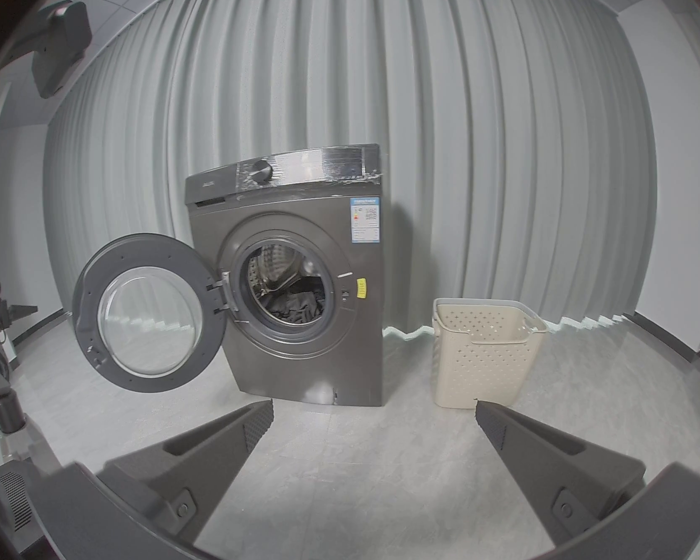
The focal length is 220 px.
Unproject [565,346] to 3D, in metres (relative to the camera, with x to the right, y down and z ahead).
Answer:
(1.269, 0.377, 0.887)

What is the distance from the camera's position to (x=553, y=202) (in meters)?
0.856

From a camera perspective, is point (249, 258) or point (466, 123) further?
point (466, 123)

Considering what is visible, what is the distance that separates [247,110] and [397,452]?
5.300 feet

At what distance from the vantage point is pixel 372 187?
19.68 inches

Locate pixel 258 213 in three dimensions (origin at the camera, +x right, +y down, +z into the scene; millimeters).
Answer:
(-248, -183, 563)

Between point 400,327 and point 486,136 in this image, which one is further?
point 400,327

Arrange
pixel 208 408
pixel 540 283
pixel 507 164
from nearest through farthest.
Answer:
1. pixel 208 408
2. pixel 507 164
3. pixel 540 283

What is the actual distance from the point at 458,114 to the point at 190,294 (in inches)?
51.44

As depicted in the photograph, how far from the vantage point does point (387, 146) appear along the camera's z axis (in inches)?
37.76

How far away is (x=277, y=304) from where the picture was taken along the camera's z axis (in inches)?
32.10

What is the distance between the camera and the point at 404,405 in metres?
0.735

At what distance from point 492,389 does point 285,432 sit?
2.456 feet

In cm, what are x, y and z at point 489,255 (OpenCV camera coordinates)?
(73.4, -14.2, 101.3)

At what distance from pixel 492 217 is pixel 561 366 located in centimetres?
86.5

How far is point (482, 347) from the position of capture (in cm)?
57.8

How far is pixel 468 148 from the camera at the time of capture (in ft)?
2.860

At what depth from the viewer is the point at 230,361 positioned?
755mm

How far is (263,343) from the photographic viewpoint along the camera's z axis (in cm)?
70.4

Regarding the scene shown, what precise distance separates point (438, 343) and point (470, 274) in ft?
1.932

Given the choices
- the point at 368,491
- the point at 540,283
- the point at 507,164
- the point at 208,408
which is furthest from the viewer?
the point at 540,283

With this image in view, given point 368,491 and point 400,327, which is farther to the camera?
point 400,327

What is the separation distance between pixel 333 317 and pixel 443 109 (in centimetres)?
107.3
